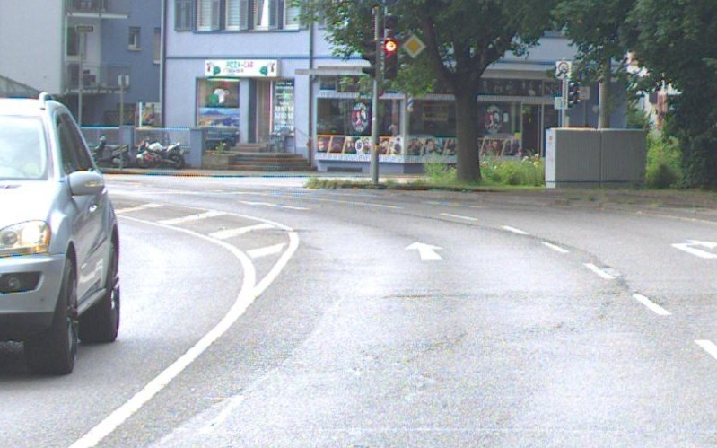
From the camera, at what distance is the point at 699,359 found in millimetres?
20098

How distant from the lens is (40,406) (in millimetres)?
17067

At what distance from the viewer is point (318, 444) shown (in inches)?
585

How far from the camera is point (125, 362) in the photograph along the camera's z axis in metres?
20.1

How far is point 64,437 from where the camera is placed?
15219 mm

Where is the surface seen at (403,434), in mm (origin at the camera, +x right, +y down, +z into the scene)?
(223, 1042, 15402)

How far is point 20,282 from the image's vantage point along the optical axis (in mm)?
19190

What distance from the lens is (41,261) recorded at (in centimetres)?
1928

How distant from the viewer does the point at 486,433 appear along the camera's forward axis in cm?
1532

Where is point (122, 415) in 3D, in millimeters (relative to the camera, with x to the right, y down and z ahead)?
(-1251, 1010, 16424)

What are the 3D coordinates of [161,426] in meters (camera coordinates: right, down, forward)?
(-1.01, 1.03, 15.92)

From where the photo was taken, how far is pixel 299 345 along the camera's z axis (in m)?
21.8
